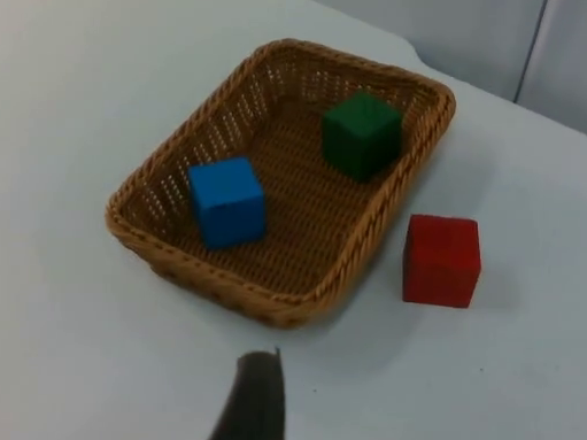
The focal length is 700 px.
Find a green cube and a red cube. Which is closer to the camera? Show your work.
Green cube: pixel (362, 129), depth ≈ 58.8 cm
Red cube: pixel (441, 248), depth ≈ 51.4 cm
Comparison: 51.4 < 58.8
Closer to the camera: red cube
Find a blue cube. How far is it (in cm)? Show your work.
Location: (226, 191)
Edges: (220, 160), (236, 244)
Span in the image = √((236 − 220)² + (244 − 160)²) = 86 px
Actual span ≈ 6.9 cm
Depth = focal length × actual span / span in the image = 700 × 6.9 / 86 = 56.2 cm
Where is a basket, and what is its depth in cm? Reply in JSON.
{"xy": [283, 280], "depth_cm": 54.8}
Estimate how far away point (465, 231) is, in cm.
52.5
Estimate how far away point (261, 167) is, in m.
0.639
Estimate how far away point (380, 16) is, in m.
0.791
